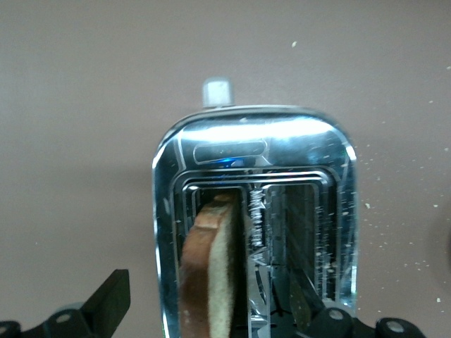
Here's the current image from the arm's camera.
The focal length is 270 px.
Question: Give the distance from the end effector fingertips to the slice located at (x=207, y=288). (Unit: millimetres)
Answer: 8 millimetres

